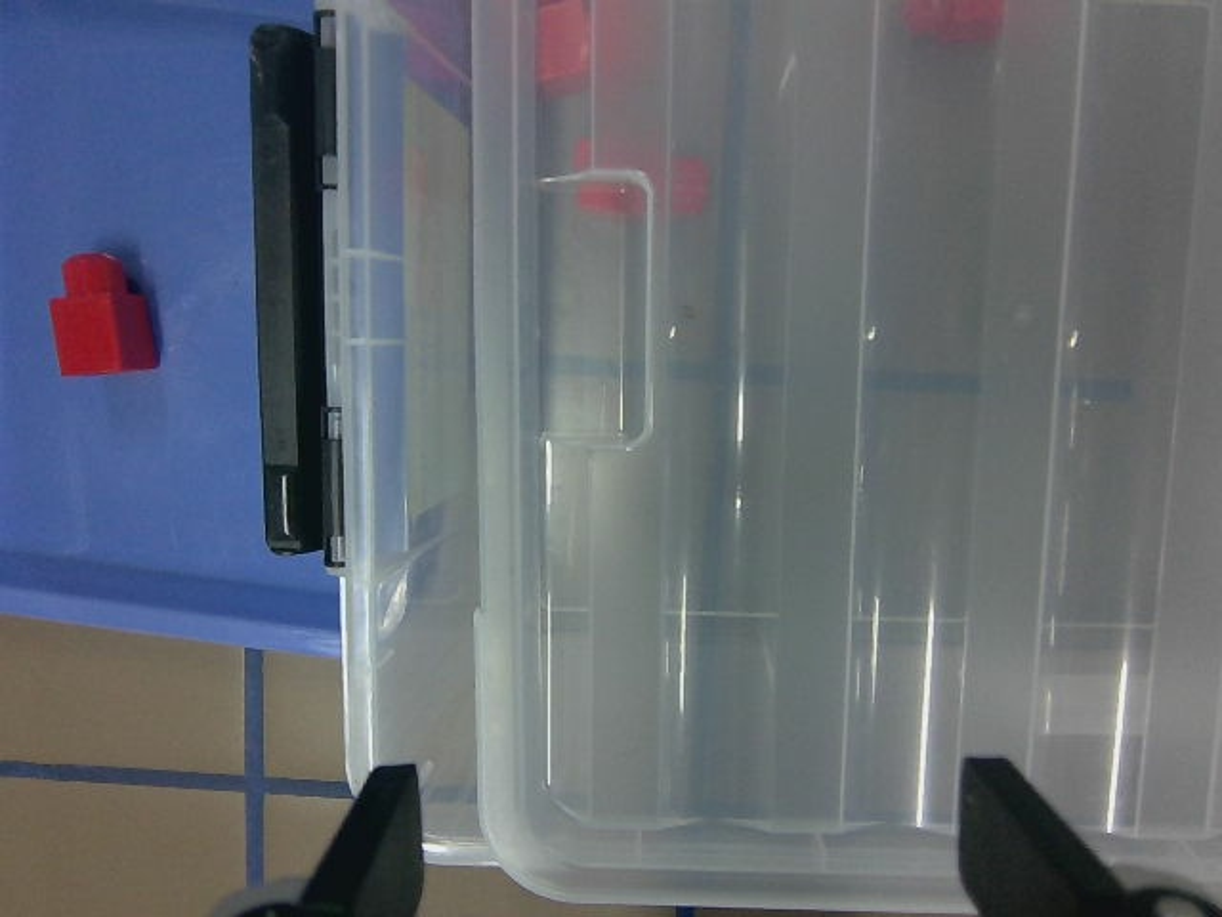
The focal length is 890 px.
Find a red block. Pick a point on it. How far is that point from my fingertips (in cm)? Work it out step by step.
Where the fingertips would meet: pixel (684, 779), depth ≈ 16.0 cm
Red block: pixel (104, 325), depth ≈ 41.6 cm
Forward = object depth - fingertip depth = 41.6 - 16.0 = 25.6 cm
Right of the fingertips ≈ -25.3 cm
Down from the fingertips ≈ -12.2 cm
Straight-line distance = √(forward² + right² + down²) = √(25.6² + (-25.3)² + (-12.2)²) = 38.0 cm
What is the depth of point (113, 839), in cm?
49.0
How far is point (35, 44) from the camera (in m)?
0.427
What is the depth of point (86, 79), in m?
0.429
